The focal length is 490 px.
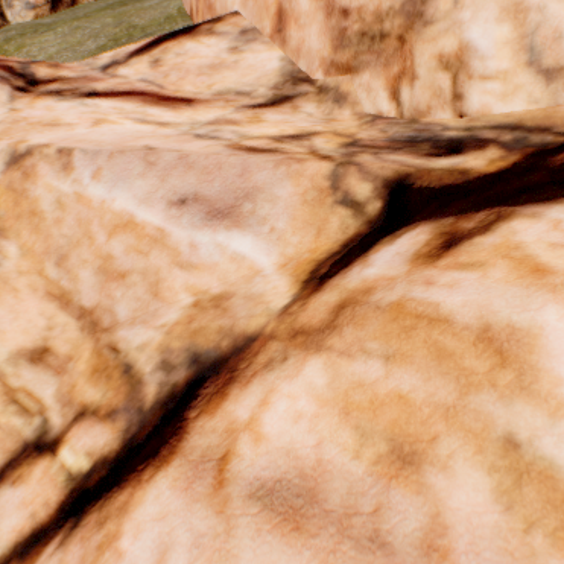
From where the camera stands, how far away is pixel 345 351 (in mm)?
2640

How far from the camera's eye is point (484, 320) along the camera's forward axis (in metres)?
2.33

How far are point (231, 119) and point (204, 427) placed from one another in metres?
3.94

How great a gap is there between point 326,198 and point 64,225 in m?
2.61

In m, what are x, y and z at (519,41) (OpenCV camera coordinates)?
(2.07, -2.10, 3.99)

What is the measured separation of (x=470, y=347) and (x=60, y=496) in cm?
255

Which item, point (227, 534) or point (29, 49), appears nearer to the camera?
point (227, 534)

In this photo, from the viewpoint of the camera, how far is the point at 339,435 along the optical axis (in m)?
2.34

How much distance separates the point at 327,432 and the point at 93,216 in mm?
3353

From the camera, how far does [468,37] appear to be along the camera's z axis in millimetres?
4165

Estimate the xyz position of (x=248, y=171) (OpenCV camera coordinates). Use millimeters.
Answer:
(-283, -984, 4218)

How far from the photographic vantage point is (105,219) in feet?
15.2

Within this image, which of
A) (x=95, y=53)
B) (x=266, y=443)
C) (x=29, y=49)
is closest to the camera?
(x=266, y=443)

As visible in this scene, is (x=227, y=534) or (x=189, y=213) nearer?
(x=227, y=534)

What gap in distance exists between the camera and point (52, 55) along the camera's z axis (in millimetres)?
10270

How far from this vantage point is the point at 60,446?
3.46 m

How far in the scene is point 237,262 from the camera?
405 centimetres

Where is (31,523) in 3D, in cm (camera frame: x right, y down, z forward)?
(-147, 141, 307)

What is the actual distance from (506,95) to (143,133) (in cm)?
375

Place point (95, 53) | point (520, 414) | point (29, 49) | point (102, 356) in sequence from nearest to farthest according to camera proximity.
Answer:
point (520, 414) → point (102, 356) → point (95, 53) → point (29, 49)

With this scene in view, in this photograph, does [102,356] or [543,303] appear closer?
[543,303]

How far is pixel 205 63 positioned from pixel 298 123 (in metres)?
2.50

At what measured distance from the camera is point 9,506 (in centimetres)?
329
